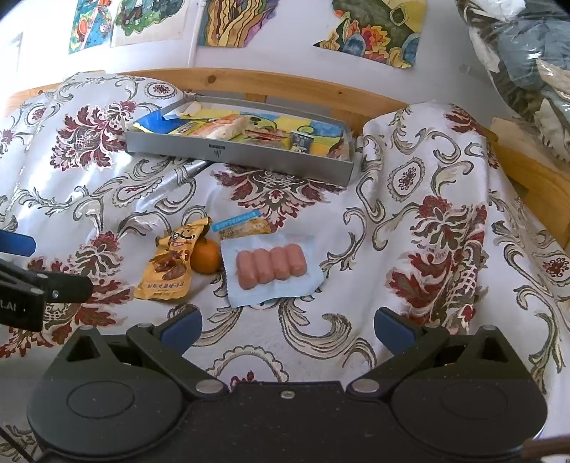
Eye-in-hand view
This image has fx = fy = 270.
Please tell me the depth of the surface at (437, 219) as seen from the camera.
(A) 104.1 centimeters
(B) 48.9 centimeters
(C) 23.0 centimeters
(C)
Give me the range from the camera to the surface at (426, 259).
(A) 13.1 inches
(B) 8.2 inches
(B)
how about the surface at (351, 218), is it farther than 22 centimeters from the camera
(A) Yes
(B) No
(A)
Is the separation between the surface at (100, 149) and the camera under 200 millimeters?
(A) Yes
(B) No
(B)
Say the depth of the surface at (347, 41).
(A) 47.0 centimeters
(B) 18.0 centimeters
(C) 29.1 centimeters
(A)
